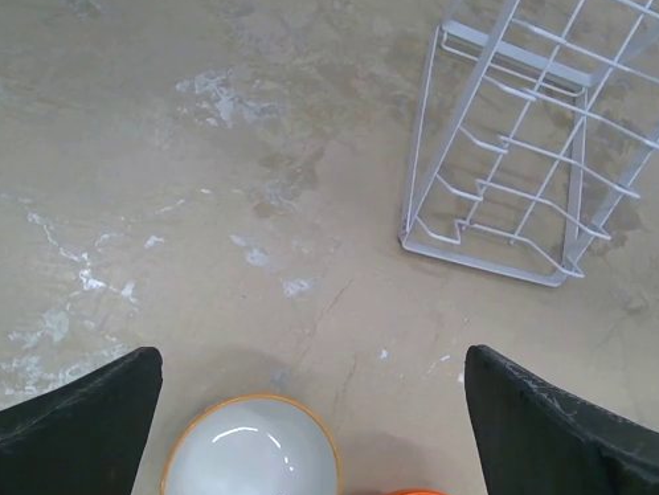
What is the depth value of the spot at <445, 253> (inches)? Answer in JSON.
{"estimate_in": 16.7}
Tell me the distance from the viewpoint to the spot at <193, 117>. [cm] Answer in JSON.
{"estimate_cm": 38.3}
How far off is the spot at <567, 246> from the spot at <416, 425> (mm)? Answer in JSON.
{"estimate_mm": 212}
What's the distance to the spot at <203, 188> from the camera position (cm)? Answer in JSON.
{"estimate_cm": 37.8}
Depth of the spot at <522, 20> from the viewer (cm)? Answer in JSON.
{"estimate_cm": 48.2}
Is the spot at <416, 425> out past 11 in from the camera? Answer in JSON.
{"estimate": true}
